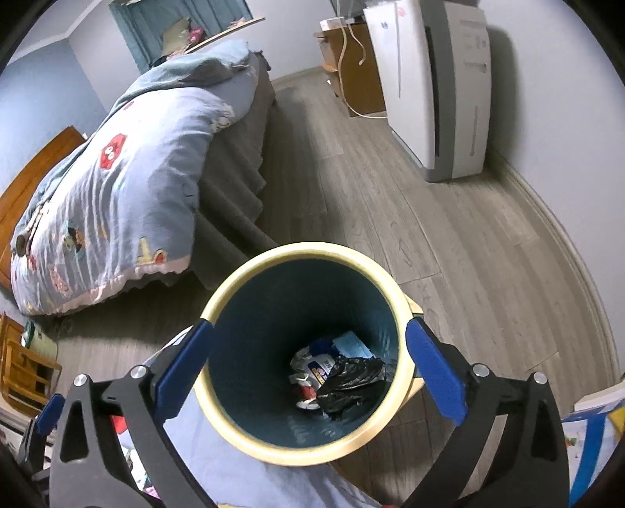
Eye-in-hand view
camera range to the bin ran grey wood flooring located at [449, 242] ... 21.2in
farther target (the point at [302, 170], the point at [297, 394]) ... the point at [302, 170]
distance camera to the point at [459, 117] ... 19.1in
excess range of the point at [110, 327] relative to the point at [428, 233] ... 5.7in
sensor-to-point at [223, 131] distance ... 19.7in
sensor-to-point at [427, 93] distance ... 17.8in
